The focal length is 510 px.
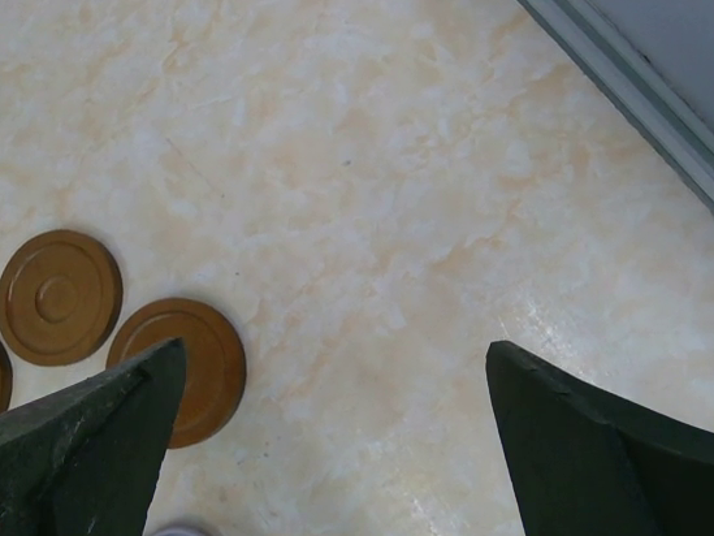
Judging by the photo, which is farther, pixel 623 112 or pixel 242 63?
pixel 242 63

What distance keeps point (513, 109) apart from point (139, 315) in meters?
0.31

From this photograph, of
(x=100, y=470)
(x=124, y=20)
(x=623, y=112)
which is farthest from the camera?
(x=124, y=20)

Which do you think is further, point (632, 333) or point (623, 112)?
point (623, 112)

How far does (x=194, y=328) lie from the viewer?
0.37 m

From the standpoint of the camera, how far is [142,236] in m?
0.40

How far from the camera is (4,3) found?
1.524ft

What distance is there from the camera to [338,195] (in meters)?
0.38

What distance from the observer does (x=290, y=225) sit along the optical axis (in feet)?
1.24

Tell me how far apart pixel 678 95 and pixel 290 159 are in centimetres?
27.0

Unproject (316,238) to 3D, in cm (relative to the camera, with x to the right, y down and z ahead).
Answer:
(-3.0, -2.1, 37.4)

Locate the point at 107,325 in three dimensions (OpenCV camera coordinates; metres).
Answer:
(-0.191, 0.044, 0.384)

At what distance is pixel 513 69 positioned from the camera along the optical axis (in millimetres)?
367

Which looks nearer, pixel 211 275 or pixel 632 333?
pixel 632 333

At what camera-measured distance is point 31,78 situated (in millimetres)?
445

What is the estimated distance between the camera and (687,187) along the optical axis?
0.33m

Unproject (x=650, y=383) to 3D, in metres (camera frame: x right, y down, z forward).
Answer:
(0.185, 0.072, 0.319)

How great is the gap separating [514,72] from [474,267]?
144 millimetres

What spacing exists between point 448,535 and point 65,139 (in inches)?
16.92

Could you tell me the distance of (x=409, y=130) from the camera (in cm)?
37.4

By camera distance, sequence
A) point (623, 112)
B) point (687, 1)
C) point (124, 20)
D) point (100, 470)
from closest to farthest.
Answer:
1. point (100, 470)
2. point (687, 1)
3. point (623, 112)
4. point (124, 20)

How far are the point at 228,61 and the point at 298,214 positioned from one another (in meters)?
0.14

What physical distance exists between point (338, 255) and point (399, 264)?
0.04 metres
